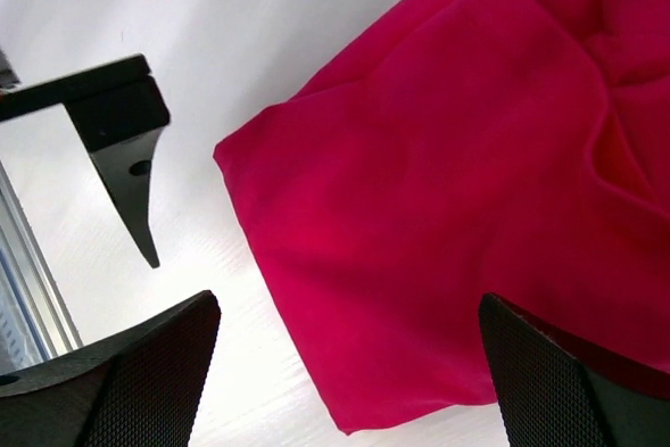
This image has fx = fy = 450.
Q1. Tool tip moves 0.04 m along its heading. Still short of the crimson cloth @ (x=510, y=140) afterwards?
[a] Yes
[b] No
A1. a

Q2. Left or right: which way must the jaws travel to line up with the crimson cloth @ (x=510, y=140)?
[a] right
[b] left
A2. a

